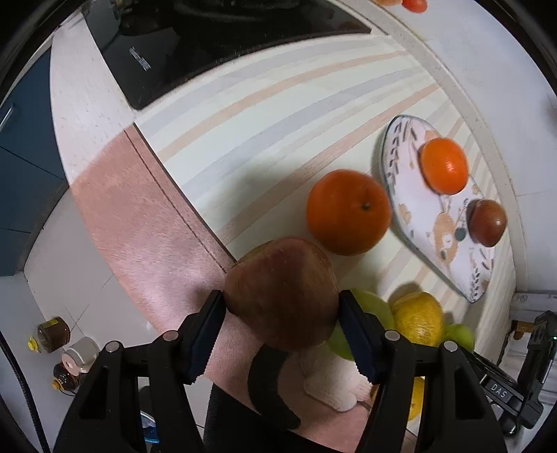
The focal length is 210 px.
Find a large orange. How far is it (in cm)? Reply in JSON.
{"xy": [348, 210], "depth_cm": 12.7}
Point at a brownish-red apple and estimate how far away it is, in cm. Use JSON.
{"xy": [281, 293], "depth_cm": 9.2}
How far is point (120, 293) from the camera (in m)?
0.78
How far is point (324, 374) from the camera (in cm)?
16.5
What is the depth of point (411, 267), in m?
0.19
